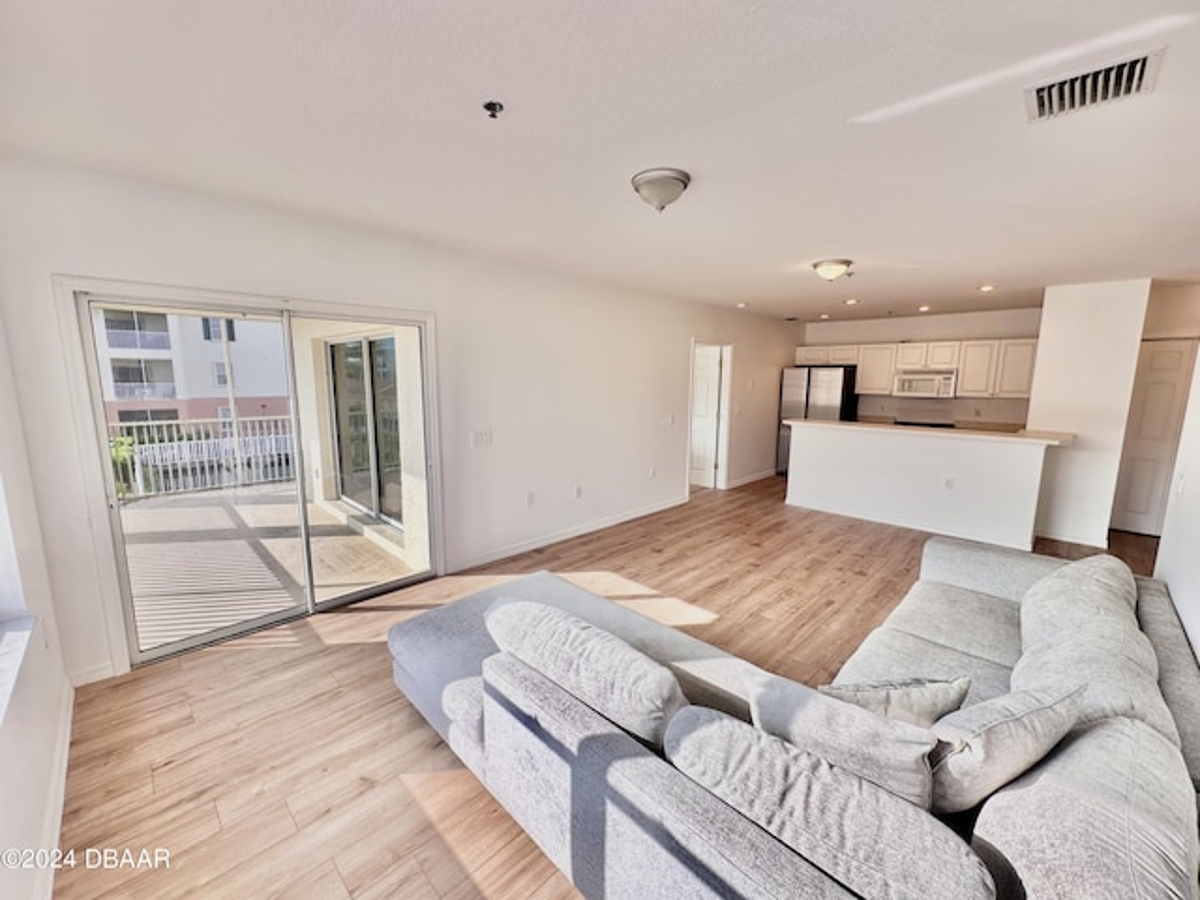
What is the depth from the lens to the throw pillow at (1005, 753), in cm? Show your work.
Edge pixels: (930, 798), (1083, 691)
True size across the line of sight ~ 41.4 cm
Size in pixels = sqrt((1083 - 930)**2 + (798 - 691)**2) = 187 px
Focal length ~ 500 px
Depth = focal length * true size / size in pixels = 500 * 41.4 / 187 = 110.7 cm
